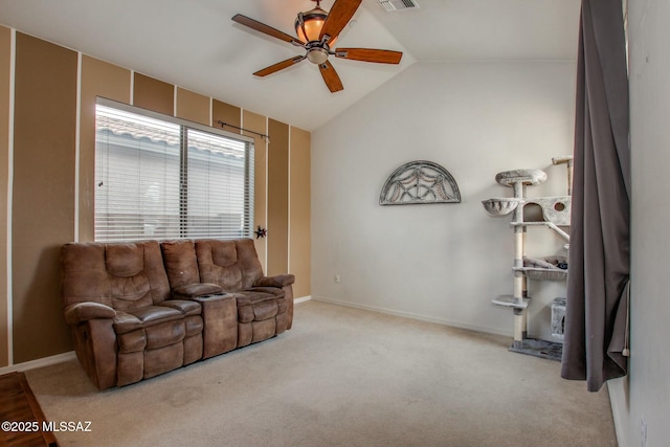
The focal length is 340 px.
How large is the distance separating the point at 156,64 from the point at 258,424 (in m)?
3.50

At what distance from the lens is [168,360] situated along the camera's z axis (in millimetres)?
2738

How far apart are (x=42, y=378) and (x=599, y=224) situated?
12.9 feet

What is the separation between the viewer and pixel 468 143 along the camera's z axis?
408 centimetres

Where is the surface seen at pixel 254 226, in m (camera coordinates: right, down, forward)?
(-1.12, 0.04, 4.77)

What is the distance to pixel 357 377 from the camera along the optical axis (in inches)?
107

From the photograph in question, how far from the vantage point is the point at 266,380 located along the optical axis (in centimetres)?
268

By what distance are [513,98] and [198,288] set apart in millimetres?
3874

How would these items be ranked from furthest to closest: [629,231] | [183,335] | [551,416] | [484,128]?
[484,128] > [183,335] > [551,416] > [629,231]

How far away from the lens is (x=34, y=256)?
116 inches

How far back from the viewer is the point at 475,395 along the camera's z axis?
8.00 feet

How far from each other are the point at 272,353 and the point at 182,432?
1.29 metres

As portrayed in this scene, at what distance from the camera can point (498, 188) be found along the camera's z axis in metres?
3.86

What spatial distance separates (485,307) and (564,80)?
252 centimetres

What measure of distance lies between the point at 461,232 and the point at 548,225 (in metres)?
0.96

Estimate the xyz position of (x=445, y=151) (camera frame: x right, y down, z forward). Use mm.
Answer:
(1380, -902, 4250)

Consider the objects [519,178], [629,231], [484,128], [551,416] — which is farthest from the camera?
[484,128]

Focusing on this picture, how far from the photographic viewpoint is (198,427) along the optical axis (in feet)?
6.72

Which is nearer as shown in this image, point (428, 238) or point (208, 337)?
point (208, 337)

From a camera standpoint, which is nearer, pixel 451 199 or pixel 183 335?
pixel 183 335

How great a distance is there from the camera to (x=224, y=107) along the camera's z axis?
14.5 feet

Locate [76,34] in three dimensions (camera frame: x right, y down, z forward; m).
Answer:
(-2.27, -1.67, 2.99)
